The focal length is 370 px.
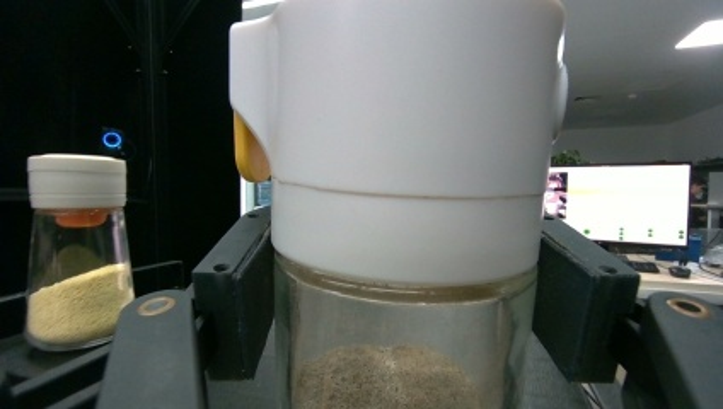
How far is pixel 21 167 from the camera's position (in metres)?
0.98

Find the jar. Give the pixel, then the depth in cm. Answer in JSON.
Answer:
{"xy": [401, 256], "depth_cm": 5.9}

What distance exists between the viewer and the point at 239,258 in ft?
0.24

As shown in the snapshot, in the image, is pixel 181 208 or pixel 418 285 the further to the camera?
pixel 181 208

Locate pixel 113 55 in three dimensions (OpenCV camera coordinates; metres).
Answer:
(-0.811, -0.489, 1.204)

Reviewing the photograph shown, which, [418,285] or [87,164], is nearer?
[418,285]

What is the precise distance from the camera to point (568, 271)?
0.07 metres

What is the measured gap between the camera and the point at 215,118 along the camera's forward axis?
132.2cm

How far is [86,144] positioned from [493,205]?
1.40 meters

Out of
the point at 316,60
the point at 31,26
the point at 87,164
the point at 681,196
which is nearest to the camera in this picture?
the point at 316,60

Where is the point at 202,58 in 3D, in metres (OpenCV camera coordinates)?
(-0.565, -0.519, 1.311)

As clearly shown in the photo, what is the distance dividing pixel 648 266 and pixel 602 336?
79.81 inches

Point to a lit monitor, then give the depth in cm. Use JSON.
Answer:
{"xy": [618, 205], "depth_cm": 177.0}

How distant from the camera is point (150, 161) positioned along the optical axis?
127.1cm

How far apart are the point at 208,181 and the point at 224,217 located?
0.458 ft

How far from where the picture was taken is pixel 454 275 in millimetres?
60

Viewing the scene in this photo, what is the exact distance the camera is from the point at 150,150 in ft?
4.16

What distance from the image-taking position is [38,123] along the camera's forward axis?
3.350 feet

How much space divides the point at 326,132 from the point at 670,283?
72.25 inches
